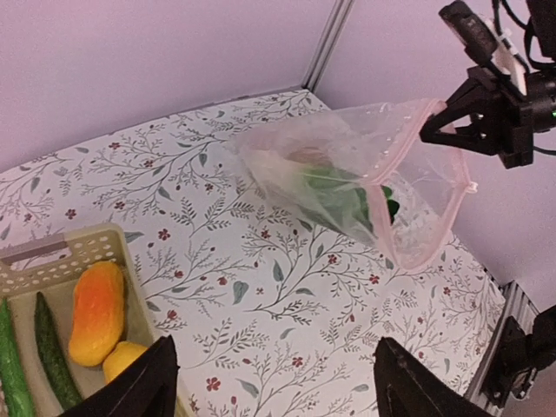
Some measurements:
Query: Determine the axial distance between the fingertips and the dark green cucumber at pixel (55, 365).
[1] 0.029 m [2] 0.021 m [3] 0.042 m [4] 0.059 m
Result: 4
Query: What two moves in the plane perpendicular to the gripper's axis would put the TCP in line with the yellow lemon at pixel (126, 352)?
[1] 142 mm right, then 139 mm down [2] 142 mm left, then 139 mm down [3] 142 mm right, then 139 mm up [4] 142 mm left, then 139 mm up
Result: 2
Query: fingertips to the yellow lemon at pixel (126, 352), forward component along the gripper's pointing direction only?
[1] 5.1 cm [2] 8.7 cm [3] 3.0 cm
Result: 2
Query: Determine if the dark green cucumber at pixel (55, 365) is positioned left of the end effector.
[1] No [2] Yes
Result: 2
